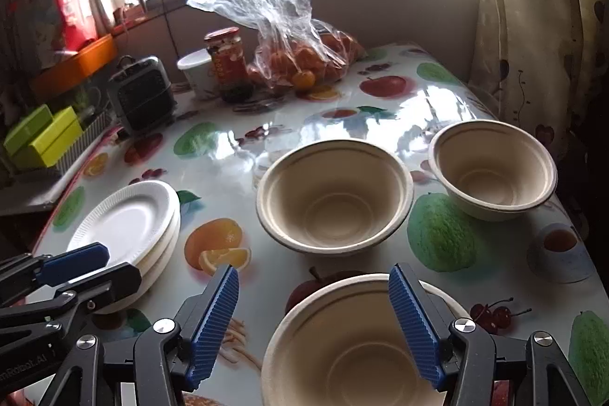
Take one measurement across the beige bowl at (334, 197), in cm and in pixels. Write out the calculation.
Actual size ~ 12.8 cm
Edges: (256, 197), (413, 197)
Size in the image = 413 - 256 = 157 px
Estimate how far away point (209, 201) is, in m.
0.322
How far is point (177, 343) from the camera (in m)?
0.071
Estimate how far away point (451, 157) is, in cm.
27.2
